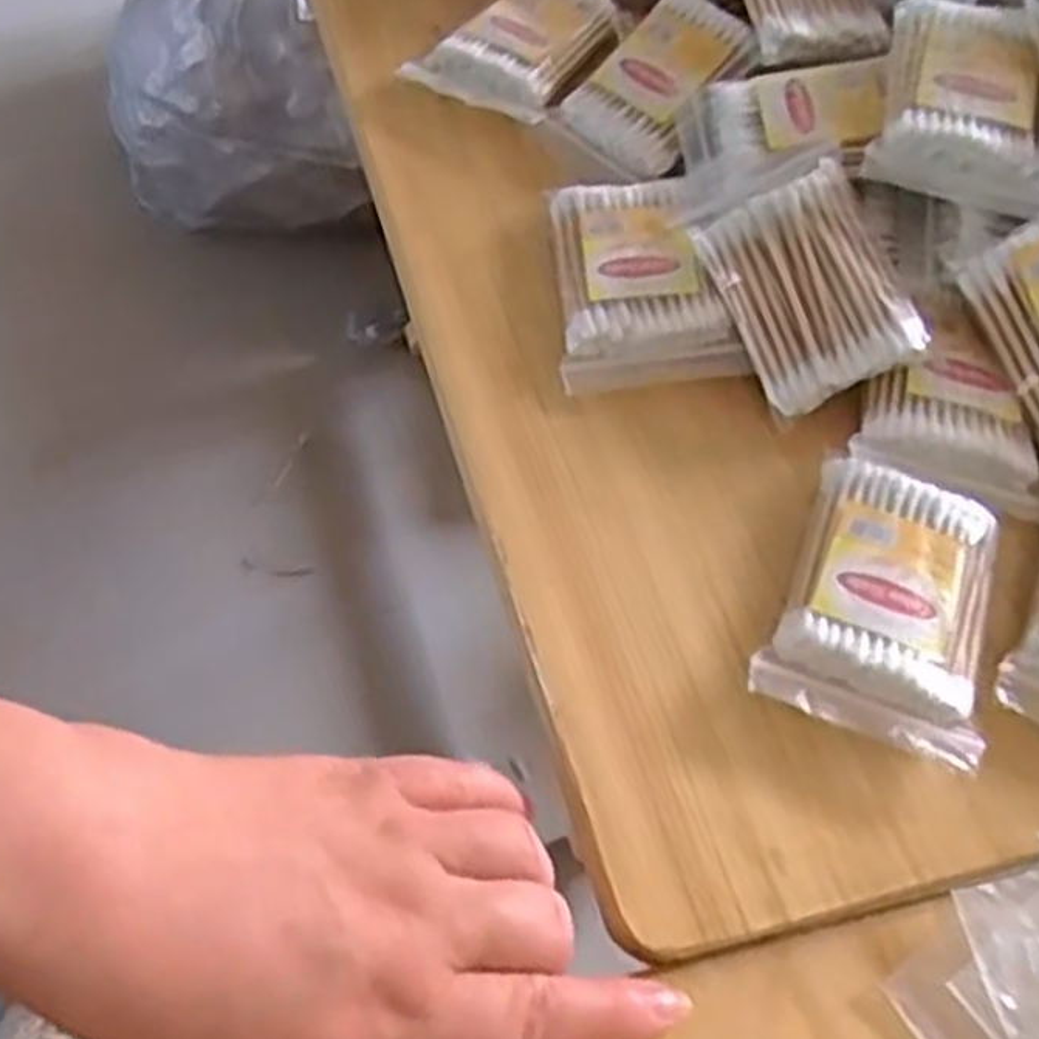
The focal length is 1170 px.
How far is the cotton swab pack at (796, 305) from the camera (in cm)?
40.4
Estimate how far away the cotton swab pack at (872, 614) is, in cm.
35.6
